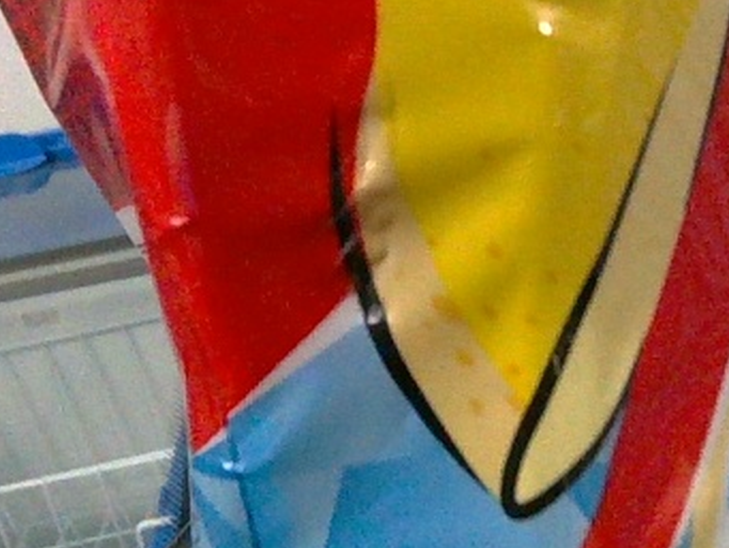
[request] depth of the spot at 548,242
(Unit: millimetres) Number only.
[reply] 61
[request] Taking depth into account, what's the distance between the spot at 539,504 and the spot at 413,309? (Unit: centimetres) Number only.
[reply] 1.7
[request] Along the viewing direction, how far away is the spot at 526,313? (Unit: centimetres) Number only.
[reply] 6.2
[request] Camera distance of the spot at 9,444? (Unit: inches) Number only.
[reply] 34.3
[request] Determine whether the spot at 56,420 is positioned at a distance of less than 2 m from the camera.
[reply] Yep
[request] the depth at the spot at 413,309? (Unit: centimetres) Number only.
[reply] 6.2
